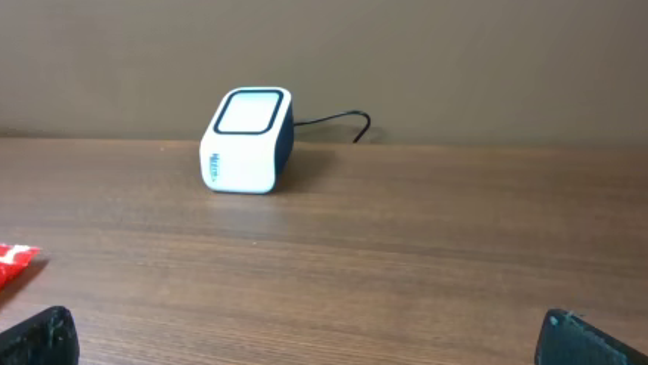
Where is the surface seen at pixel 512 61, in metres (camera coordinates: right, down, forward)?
(0.220, -0.141, 0.557)

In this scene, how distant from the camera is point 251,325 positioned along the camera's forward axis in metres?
0.359

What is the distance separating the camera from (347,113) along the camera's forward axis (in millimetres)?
633

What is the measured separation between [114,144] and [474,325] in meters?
0.576

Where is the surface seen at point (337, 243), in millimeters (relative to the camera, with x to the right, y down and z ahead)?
(12, 55, 443)

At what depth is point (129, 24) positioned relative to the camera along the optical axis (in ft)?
2.105

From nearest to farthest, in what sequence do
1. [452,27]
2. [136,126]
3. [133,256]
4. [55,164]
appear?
1. [133,256]
2. [452,27]
3. [55,164]
4. [136,126]

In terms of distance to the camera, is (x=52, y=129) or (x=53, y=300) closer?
(x=53, y=300)

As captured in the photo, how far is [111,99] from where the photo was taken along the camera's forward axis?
2.318 feet

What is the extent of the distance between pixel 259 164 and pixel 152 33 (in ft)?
0.911

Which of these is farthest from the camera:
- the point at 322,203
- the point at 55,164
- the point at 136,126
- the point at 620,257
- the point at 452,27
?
the point at 136,126

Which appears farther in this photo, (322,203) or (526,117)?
(526,117)

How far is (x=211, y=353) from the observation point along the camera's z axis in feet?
1.106

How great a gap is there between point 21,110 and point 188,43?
13.32 inches

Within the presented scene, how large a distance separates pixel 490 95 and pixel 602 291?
285 mm

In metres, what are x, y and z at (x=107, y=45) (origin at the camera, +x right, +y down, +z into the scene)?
(-0.311, -0.197, 0.664)

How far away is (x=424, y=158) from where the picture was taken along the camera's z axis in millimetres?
580

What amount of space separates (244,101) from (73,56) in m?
0.312

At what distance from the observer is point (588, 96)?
0.558m

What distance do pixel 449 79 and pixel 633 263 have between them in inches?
11.25

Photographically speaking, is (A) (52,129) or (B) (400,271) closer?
(B) (400,271)

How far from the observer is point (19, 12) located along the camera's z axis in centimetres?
67.0

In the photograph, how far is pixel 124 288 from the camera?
0.406 m
